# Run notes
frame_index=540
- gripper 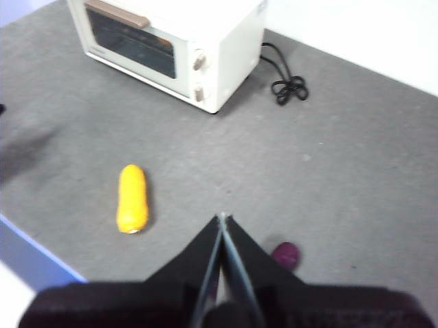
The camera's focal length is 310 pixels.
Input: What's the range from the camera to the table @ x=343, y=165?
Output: 63.3 centimetres
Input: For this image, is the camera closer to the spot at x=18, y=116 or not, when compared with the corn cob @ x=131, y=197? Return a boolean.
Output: False
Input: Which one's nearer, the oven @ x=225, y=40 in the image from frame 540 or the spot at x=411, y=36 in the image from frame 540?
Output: The oven @ x=225, y=40 in the image from frame 540
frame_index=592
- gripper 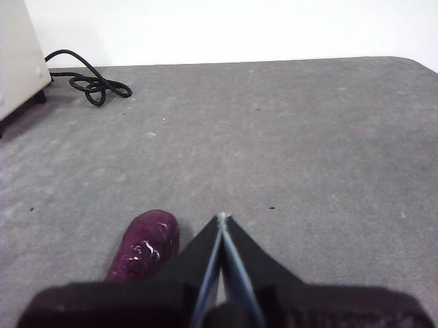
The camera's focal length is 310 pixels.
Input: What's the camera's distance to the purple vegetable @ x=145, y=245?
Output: 22.4 centimetres
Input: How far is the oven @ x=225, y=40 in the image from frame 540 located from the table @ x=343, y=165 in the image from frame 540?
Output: 33.9 centimetres
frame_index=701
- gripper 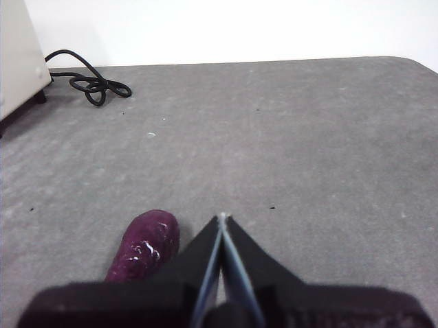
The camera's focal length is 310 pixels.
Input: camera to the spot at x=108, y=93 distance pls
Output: 60.4 centimetres
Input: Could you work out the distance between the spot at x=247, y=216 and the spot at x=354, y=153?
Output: 17.7 centimetres
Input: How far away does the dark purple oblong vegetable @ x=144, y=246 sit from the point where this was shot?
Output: 22.3 centimetres
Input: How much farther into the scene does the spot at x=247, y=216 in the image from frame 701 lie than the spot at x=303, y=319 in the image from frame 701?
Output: 25.1 centimetres
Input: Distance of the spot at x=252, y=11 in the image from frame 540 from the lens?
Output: 57.9 centimetres
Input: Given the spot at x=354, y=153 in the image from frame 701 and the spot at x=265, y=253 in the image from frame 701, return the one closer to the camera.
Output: The spot at x=265, y=253 in the image from frame 701
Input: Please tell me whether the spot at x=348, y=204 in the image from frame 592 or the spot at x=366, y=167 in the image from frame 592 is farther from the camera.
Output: The spot at x=366, y=167 in the image from frame 592
